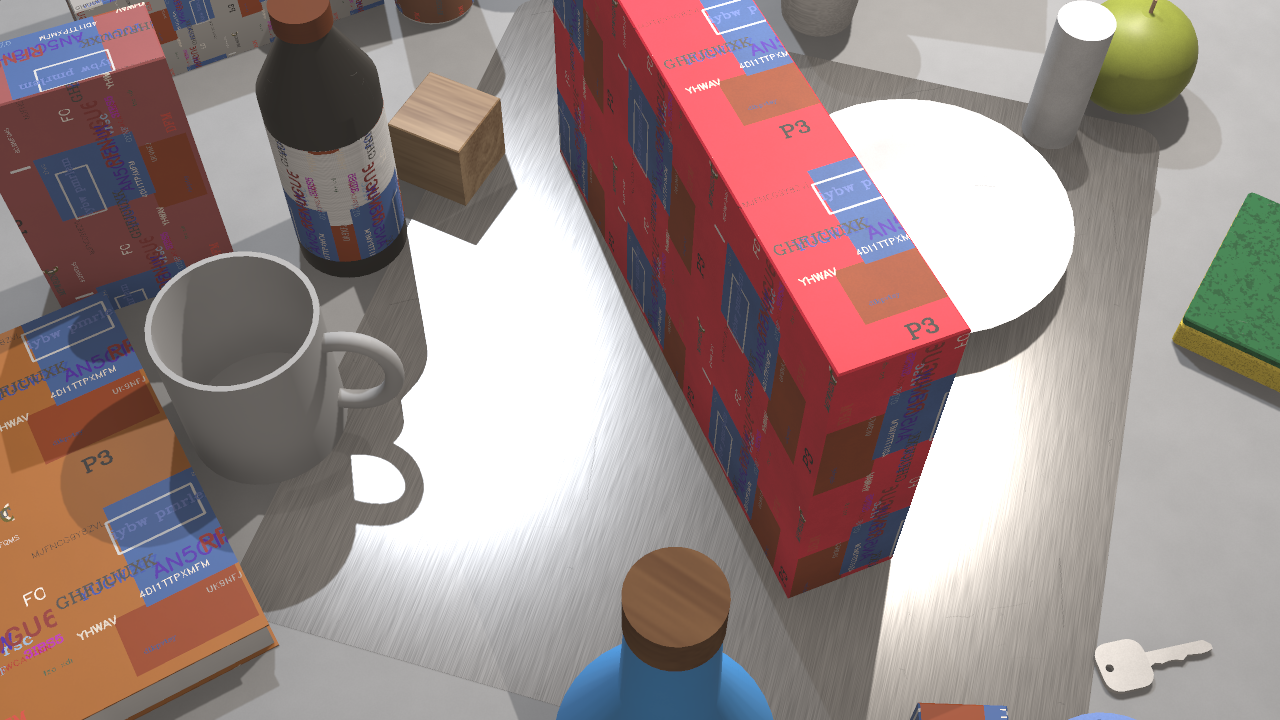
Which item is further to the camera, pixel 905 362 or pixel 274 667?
pixel 274 667

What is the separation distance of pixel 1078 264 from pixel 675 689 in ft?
1.70

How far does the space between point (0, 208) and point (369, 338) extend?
293 millimetres

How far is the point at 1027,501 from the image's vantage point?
29.88 inches

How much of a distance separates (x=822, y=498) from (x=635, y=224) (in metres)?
0.20

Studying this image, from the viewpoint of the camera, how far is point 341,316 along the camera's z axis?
82.0cm

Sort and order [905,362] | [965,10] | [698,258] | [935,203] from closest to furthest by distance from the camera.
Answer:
[905,362] < [698,258] < [935,203] < [965,10]

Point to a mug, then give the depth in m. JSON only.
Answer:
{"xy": [245, 342], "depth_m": 0.788}

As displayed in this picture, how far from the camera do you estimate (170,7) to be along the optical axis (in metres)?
0.88

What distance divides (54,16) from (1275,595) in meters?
0.81

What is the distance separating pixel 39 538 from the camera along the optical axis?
0.71 meters

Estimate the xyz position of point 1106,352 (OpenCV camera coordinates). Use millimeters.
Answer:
(260, -4, 813)

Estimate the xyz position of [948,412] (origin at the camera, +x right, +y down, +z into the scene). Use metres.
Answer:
(0.167, 0.028, 0.789)

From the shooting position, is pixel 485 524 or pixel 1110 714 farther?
pixel 485 524

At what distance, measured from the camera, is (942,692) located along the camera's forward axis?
0.70 m

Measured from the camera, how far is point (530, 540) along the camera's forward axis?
743mm

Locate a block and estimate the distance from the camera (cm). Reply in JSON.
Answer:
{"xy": [447, 138], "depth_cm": 83.2}

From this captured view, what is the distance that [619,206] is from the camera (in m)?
0.80

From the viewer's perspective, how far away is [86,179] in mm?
738
